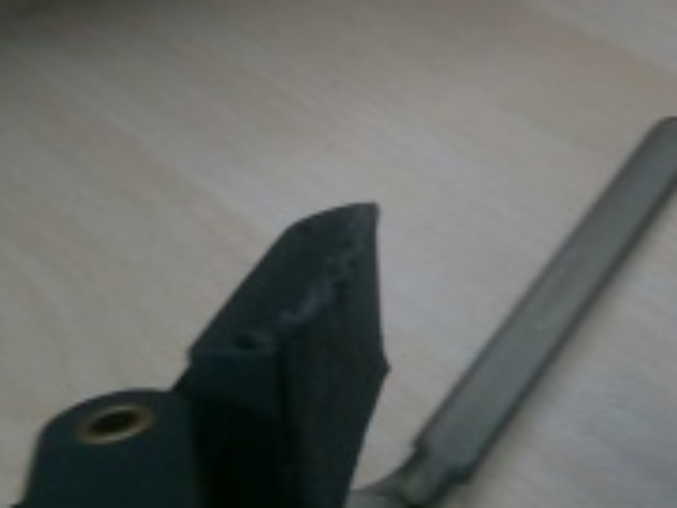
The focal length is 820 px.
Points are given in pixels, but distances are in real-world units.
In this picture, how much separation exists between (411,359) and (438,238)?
0.03 m

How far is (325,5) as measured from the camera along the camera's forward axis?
204 mm

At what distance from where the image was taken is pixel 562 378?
141mm

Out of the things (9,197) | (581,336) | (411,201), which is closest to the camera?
(581,336)

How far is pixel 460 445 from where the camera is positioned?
0.14 m

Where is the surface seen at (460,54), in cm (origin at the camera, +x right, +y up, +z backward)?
(2.8, 4.6, -18.5)

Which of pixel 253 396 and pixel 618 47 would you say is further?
pixel 618 47

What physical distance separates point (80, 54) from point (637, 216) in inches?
5.56

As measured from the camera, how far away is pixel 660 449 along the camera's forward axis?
131mm

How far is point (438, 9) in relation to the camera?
0.638 ft

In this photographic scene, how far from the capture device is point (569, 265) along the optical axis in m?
0.15

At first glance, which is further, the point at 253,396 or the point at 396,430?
the point at 396,430

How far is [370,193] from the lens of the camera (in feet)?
0.56

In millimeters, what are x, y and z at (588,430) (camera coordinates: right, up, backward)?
(42, -30, -136)

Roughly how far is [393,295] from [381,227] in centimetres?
1.6

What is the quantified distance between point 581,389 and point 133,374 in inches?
3.24

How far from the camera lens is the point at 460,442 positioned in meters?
0.14

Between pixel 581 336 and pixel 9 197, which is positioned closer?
pixel 581 336

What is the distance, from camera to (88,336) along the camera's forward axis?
0.561 ft

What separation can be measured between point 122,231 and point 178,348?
1.26 inches

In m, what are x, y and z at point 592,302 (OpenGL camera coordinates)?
(0.046, -0.009, -0.146)

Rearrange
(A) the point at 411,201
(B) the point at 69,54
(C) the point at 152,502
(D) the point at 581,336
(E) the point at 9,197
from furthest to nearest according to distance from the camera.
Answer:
(B) the point at 69,54
(E) the point at 9,197
(A) the point at 411,201
(D) the point at 581,336
(C) the point at 152,502

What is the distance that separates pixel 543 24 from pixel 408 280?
0.07 metres
